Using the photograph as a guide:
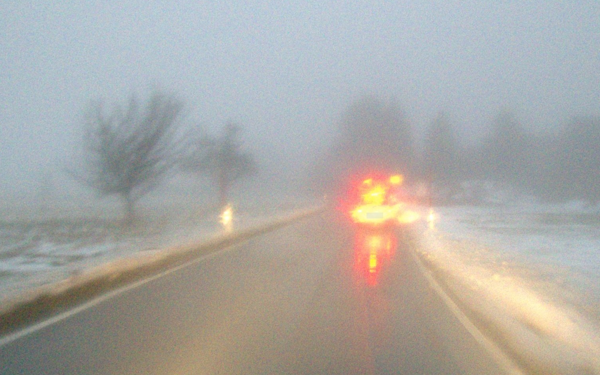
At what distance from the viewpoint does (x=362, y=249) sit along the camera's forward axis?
26.4m

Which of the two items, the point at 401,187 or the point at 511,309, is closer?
the point at 511,309

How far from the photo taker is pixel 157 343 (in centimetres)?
647

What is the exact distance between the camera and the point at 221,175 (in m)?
21.0

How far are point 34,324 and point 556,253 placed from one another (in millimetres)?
12936

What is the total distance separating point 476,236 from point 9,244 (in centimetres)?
1485

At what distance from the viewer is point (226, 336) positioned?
681 cm

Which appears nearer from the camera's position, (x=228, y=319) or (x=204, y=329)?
(x=204, y=329)

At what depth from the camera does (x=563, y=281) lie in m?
10.2

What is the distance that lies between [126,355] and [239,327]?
1.54m

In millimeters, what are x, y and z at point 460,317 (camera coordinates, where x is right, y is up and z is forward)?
(2058, -1591, 8081)

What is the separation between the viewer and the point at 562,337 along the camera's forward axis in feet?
23.5

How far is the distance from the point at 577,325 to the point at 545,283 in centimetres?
293

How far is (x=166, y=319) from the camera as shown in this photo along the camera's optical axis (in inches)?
297

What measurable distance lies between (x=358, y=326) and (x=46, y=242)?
1695cm

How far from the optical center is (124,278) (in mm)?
10922

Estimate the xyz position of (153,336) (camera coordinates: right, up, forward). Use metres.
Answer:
(-1.53, -1.49, 6.76)

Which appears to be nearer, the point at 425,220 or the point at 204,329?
the point at 204,329

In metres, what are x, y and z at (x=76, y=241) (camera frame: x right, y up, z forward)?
(-7.47, -1.73, 21.79)

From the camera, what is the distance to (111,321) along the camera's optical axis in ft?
24.5

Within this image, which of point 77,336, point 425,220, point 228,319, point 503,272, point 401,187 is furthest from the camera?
point 401,187

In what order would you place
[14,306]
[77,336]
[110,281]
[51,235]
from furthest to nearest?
[51,235] → [110,281] → [14,306] → [77,336]

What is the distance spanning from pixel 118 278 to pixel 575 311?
7.07 m
